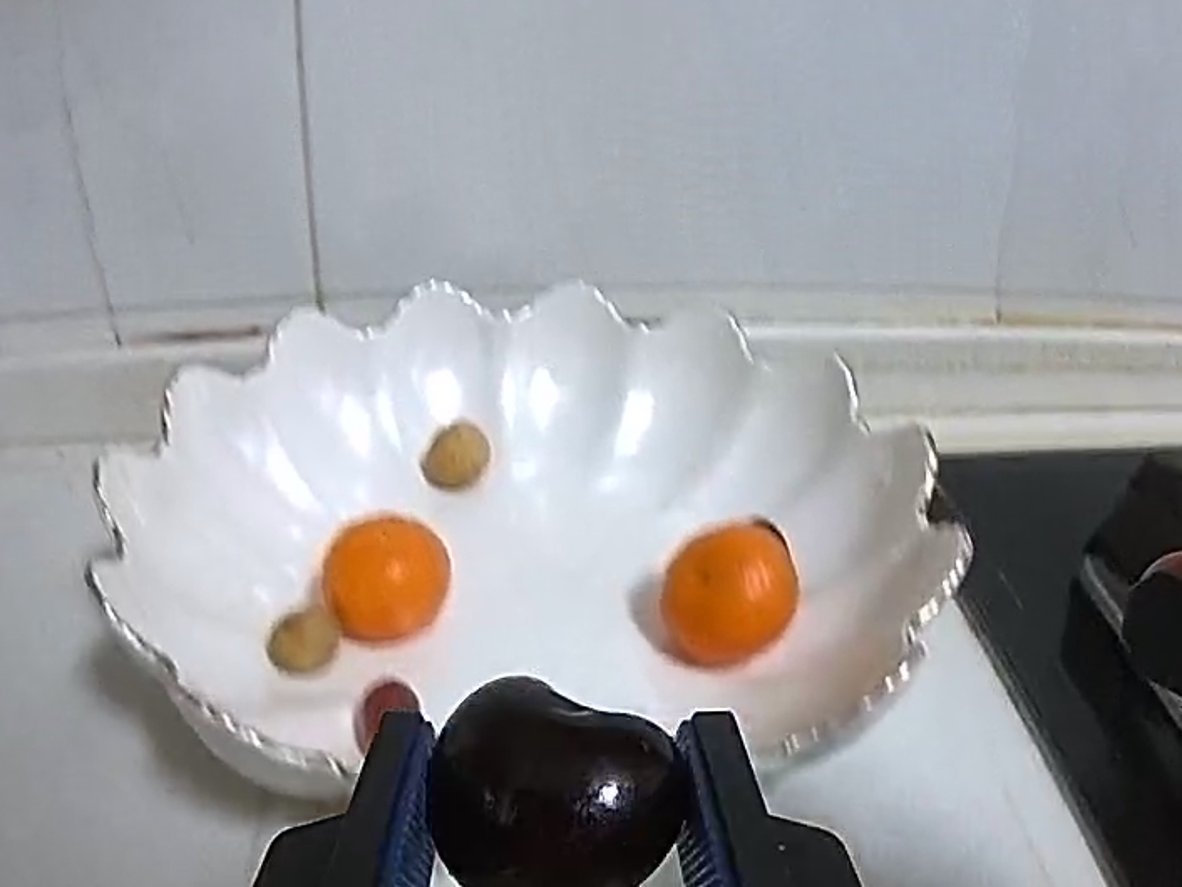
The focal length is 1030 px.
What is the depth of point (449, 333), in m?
0.444
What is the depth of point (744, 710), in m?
0.321
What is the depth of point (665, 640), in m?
0.356
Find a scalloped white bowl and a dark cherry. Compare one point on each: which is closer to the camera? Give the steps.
Scalloped white bowl: at (635, 439), depth: about 44.0 cm
Dark cherry: at (551, 802), depth: about 10.6 cm
Compare the depths: 10.6 < 44.0
Closer: dark cherry
